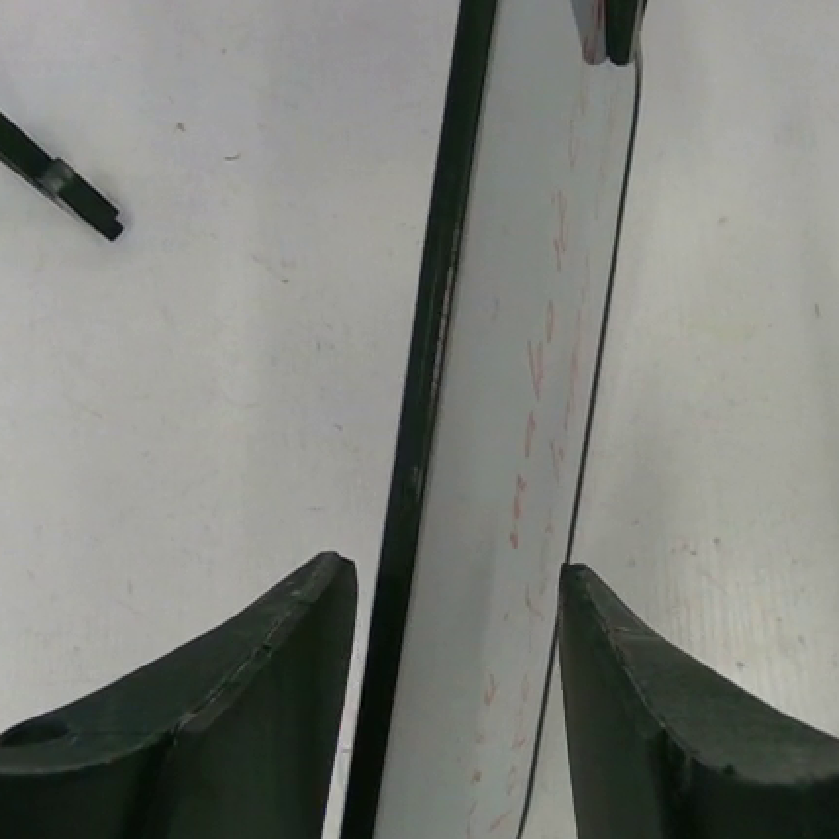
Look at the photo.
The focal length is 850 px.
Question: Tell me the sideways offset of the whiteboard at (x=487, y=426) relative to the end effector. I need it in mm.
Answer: right: 6

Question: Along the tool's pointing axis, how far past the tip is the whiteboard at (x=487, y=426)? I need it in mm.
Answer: 32

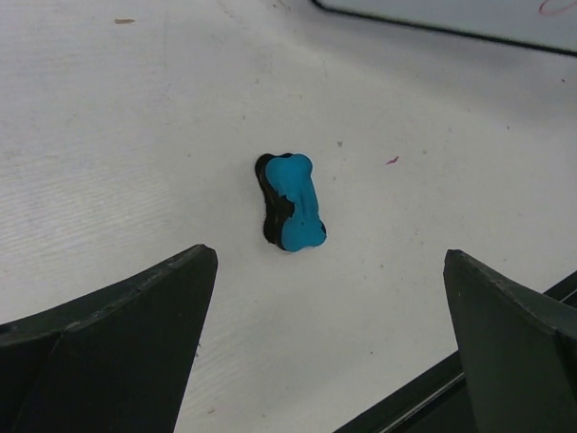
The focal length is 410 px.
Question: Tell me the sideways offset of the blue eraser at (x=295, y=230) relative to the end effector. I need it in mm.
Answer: left: 32

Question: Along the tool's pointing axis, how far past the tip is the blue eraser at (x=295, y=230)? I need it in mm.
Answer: 103

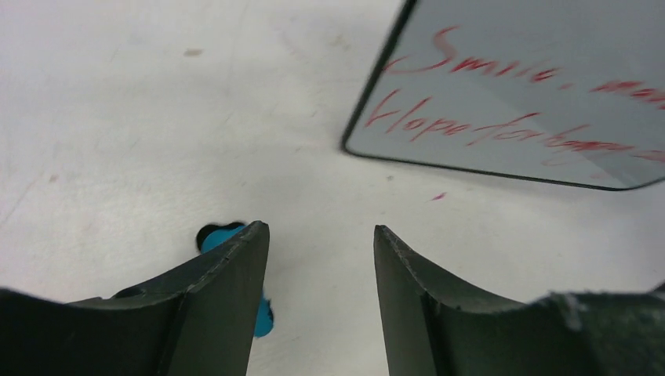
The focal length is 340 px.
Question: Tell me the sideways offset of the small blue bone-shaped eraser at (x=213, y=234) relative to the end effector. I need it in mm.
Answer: left: 75

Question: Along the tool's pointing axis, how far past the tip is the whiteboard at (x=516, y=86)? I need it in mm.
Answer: 89

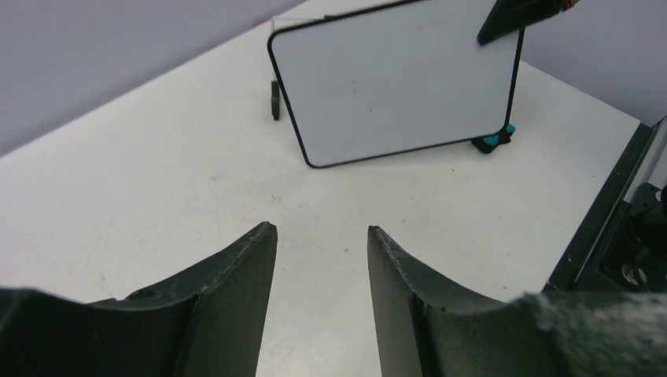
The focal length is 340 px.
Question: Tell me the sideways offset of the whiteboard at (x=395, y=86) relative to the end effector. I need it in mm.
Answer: right: 84

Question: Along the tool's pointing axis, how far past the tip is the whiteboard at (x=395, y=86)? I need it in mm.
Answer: 305

